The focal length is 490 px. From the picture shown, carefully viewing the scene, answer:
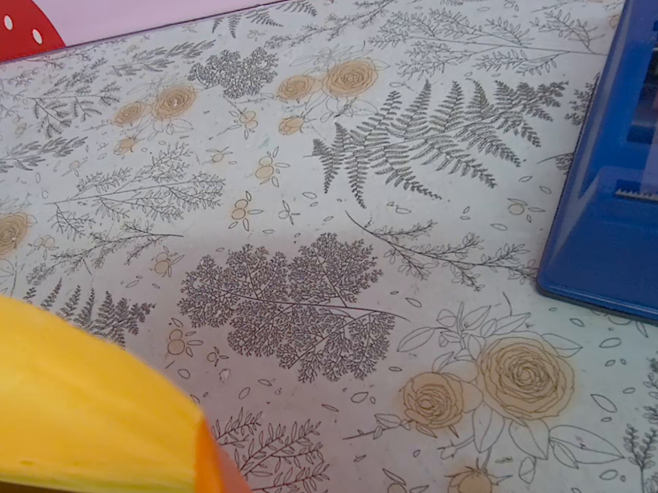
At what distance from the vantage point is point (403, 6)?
42.7 cm

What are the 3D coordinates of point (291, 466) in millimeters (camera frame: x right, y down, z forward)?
(-19, 99, 226)

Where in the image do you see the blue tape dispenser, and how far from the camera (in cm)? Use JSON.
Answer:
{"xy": [657, 164], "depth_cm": 21.4}

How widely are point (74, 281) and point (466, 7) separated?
0.348 metres

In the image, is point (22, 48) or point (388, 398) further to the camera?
point (22, 48)

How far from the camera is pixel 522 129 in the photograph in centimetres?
33.0

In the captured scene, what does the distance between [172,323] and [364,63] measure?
0.237 m

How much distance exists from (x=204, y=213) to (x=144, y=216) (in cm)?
4.8

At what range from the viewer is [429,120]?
0.348 meters

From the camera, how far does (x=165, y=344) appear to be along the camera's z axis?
0.274 metres

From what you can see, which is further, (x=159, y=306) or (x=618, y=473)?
(x=159, y=306)

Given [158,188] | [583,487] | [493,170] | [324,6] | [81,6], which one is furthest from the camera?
[81,6]

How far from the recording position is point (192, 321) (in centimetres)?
28.1

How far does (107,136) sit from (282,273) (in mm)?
221

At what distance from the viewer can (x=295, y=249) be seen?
0.989ft

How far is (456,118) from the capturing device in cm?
34.4

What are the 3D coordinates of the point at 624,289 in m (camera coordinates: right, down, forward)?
(0.124, 0.019, 0.237)

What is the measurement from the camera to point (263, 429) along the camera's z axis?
0.781ft
